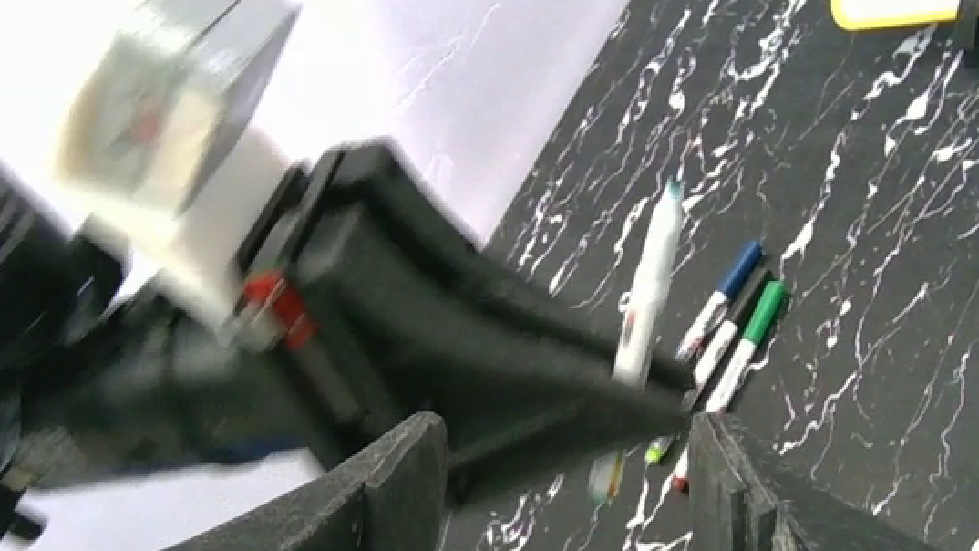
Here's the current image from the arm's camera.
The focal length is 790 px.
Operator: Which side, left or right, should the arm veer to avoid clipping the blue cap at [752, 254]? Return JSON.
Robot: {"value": "left"}
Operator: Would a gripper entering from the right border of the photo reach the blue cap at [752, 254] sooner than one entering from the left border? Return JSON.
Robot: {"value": "yes"}
